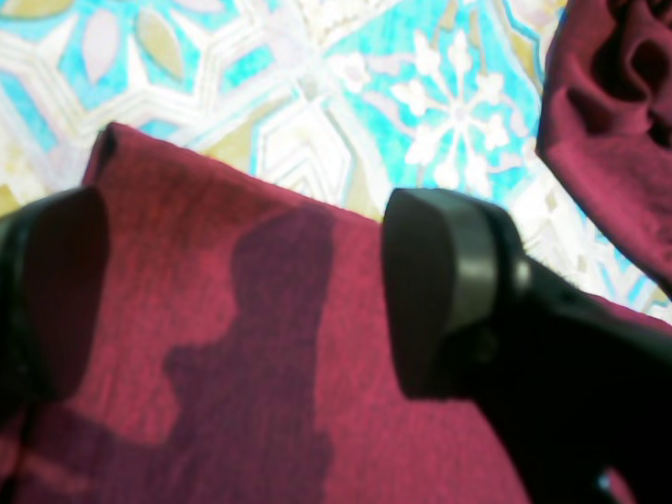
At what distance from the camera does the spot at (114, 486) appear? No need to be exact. I'd say 98 mm.
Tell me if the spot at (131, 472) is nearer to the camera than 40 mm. no
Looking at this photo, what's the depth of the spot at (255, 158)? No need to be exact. 137 mm.
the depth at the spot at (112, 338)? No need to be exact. Estimated at 101 mm.
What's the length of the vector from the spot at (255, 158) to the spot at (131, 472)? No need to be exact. Approximately 84 mm.
